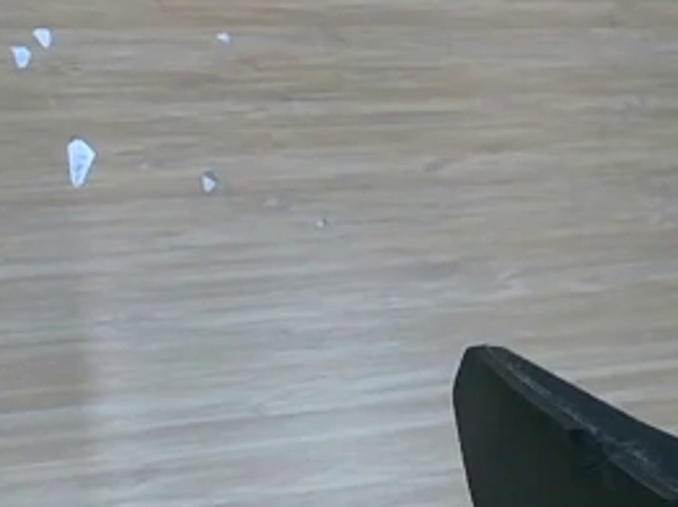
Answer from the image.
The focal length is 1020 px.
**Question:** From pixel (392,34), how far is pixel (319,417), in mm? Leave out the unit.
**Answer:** 148

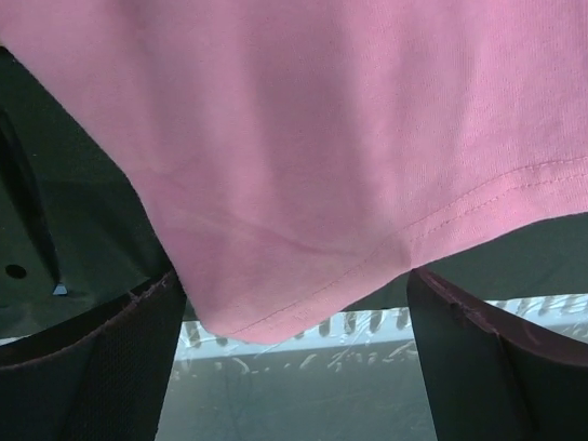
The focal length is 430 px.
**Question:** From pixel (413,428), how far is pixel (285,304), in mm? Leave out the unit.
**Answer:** 132

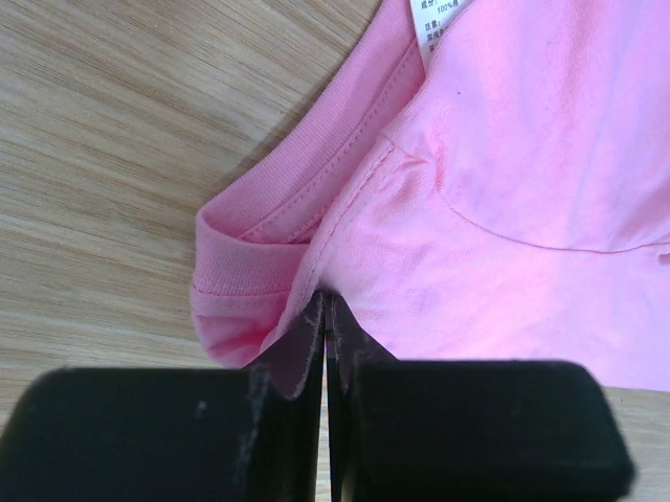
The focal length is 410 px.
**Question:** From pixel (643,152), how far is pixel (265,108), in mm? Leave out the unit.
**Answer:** 180

